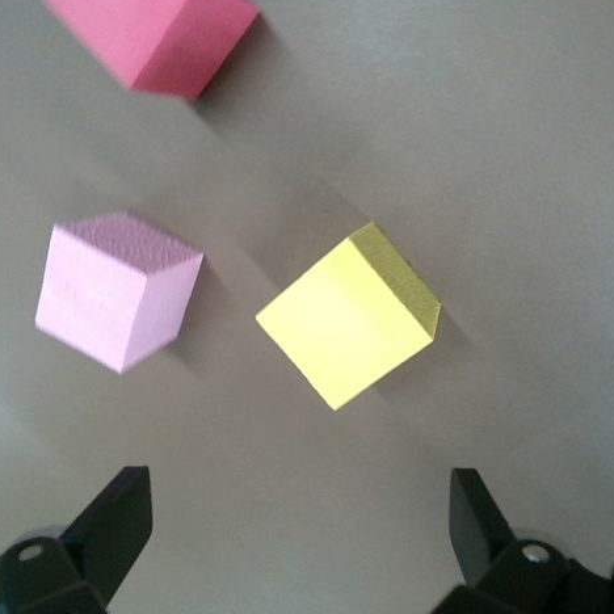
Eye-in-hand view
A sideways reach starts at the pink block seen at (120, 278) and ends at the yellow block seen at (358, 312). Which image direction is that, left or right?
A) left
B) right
B) right
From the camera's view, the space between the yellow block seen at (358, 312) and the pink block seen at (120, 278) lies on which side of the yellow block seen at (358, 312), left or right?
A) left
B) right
A) left
